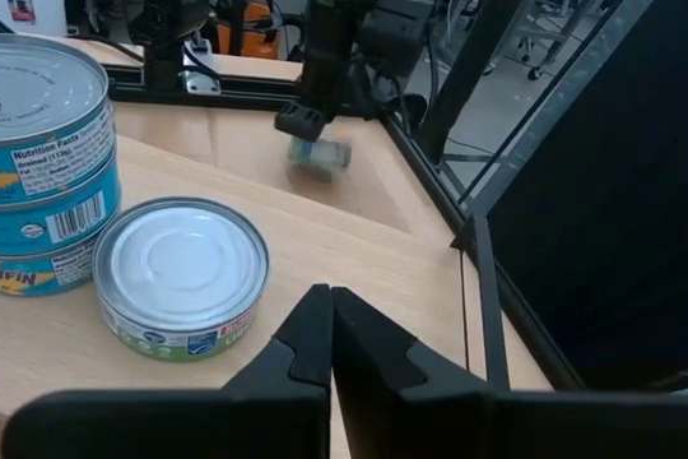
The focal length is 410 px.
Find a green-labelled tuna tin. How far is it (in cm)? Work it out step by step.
Location: (181, 250)
Opposite edges: (96, 279), (266, 279)
Size in pixels = 266 - 96 = 170 px
True size: about 7.9 cm
Distance = focal length * true size / size in pixels = 410 * 7.9 / 170 = 19.1 cm
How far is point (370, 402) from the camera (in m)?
0.07
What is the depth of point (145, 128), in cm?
55.9
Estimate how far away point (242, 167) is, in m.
0.55
